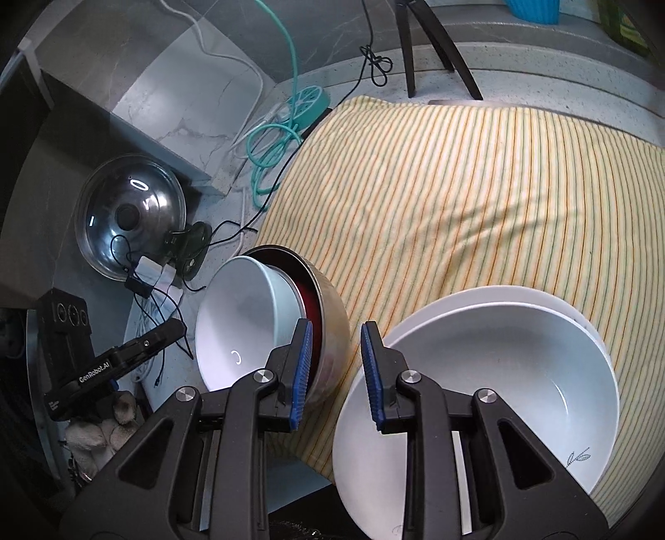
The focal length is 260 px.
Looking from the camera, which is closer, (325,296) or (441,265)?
(325,296)

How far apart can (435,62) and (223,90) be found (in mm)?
428

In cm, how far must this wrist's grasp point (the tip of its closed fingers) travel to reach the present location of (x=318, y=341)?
2.9

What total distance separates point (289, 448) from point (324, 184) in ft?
0.972

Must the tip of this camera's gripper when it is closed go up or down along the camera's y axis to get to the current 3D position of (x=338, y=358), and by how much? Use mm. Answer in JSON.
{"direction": "down", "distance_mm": 26}

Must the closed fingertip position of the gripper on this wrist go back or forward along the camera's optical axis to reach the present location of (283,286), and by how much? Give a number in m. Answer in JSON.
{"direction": "forward", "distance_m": 0.033}

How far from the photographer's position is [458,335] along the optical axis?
13.3 centimetres

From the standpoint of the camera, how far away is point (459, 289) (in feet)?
0.588

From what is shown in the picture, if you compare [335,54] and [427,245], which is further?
[335,54]

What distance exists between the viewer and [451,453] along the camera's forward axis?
0.146 feet

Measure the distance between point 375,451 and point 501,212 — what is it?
0.662 ft

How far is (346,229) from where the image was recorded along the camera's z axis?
255 millimetres

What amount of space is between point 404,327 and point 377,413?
0.337ft

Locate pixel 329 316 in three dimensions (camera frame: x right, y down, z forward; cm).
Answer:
(-0.3, 3.3, 15.8)

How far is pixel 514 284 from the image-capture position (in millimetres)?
156

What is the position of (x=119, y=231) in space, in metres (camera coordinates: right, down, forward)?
(-0.469, -0.069, 0.412)

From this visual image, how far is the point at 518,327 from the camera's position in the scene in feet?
0.371

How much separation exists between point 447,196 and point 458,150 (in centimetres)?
5.9

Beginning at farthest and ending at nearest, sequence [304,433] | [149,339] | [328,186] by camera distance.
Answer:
[328,186] > [304,433] > [149,339]

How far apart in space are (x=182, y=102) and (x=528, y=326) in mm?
600

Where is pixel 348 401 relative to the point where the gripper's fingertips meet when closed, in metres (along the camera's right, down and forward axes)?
(0.008, 0.048, 0.012)

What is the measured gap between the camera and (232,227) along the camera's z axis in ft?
1.450

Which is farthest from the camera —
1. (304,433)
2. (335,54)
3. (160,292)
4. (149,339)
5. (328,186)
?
(160,292)

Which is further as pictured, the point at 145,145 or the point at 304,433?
the point at 145,145

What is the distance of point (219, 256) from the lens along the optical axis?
432mm

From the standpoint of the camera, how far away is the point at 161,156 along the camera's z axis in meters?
0.438

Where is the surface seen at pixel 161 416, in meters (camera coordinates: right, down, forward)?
(-0.049, 0.044, 0.051)
